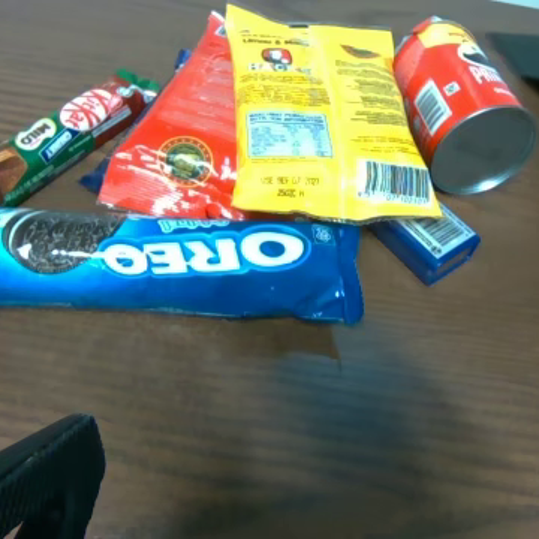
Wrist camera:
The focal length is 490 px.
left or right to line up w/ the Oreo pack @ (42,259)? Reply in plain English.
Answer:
The side of the gripper that the Oreo pack @ (42,259) is on is the left.
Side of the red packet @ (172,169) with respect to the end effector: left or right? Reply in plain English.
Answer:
Relative to my fingers, the red packet @ (172,169) is on my left.
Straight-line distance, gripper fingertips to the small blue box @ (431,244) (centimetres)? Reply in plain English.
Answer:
The distance separating the small blue box @ (431,244) from the fingertips is 18.4 centimetres.
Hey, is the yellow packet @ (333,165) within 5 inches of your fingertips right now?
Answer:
nope
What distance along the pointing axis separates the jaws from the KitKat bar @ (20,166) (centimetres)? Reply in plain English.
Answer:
Along where the gripper points, the separation between its tips and the KitKat bar @ (20,166) is 18.5 centimetres.
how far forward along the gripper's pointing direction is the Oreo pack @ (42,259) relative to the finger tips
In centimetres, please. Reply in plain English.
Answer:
To be level with the Oreo pack @ (42,259), the gripper must still advance 11.2 centimetres.
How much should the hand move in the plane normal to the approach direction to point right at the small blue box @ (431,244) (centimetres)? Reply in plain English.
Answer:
The alignment correction needed for the small blue box @ (431,244) in the gripper's own frame is 6.0 centimetres right and 3.1 centimetres down.
